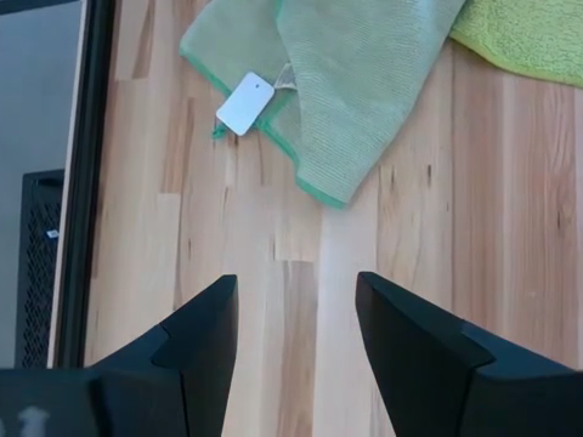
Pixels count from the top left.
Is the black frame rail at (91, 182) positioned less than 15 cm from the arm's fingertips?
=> no
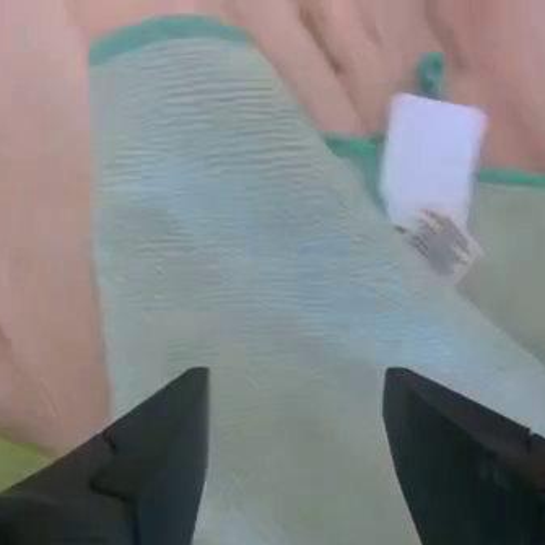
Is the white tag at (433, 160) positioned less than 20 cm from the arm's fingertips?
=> yes
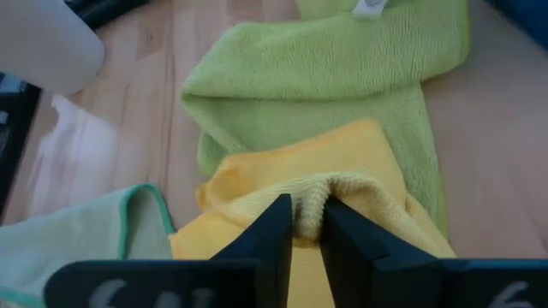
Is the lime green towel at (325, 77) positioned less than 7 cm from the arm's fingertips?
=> no
